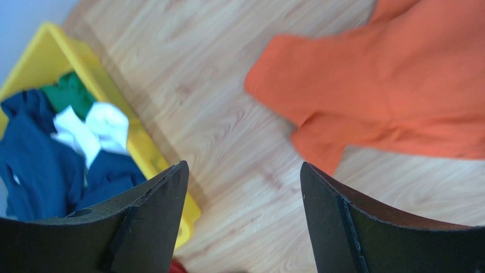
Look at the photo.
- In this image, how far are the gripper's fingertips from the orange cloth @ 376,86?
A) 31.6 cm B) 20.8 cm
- B)
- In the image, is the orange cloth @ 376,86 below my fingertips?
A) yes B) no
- B)
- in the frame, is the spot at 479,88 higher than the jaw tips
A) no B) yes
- B)
